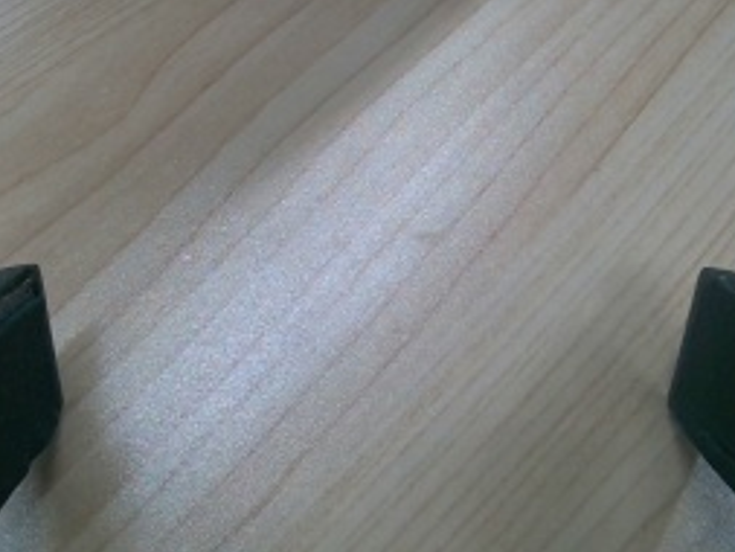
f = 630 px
### Tell me if the surface at column 620, row 138 is farther away than the surface at column 242, row 504.
Options: No | Yes
Yes

### Tell me if the surface at column 79, row 74 is farther away than the surface at column 207, row 480.
Options: No | Yes
Yes

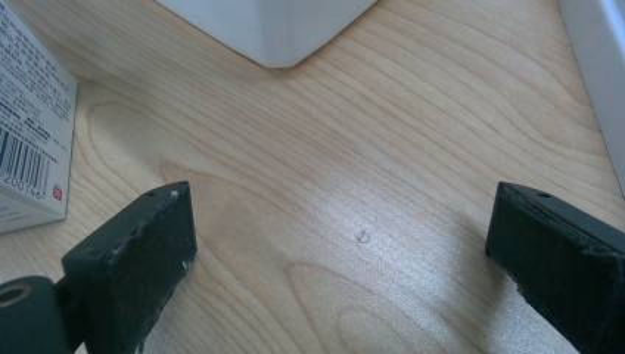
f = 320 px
### Tell me if the surface at column 159, row 227 is farther away than the surface at column 403, row 267.
Options: Yes | No
No

### Tell me if the surface at column 350, row 319 is farther away than the surface at column 198, row 140.
Options: No | Yes
No

